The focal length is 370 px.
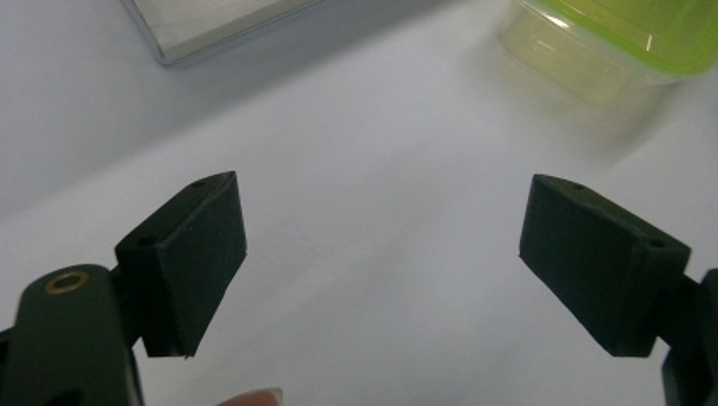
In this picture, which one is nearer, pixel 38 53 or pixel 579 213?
pixel 579 213

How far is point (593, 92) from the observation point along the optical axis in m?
0.23

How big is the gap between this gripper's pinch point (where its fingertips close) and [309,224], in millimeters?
88

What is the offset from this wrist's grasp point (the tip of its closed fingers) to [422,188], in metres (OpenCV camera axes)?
(0.030, -0.003, 0.092)

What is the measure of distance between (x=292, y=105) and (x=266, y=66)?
0.106ft

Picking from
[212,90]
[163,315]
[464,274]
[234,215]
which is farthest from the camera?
[212,90]

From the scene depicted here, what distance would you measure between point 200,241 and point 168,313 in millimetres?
17

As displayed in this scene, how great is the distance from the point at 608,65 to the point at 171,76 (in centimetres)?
27.4

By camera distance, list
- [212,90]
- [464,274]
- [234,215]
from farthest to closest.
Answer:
[212,90] > [464,274] > [234,215]

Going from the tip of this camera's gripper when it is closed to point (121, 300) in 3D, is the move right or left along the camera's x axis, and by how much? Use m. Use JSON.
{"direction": "left", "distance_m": 0.050}

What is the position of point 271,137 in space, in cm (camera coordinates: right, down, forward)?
(-4.9, -3.7, 20.5)

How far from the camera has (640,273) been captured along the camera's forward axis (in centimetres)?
7.1

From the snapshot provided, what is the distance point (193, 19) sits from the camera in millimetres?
216

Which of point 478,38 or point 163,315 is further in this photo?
point 478,38

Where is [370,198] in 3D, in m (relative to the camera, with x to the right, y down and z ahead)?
(0.006, -0.002, 0.196)

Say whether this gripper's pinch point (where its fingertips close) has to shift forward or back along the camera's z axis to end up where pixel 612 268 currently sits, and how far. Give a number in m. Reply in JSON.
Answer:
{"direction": "back", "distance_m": 0.030}

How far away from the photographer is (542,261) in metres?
0.10

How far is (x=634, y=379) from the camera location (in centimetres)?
17.0

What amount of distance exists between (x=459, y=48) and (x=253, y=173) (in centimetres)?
15.3

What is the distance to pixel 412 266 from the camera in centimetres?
18.4

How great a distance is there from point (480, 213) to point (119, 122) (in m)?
0.20

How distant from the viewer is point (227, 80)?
0.22 metres

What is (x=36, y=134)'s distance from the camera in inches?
7.75

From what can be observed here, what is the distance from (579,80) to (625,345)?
20.7cm

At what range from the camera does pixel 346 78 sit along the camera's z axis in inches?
8.74

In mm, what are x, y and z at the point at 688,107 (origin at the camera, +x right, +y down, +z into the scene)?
(207, -60, 230)

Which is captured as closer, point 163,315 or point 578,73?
point 163,315
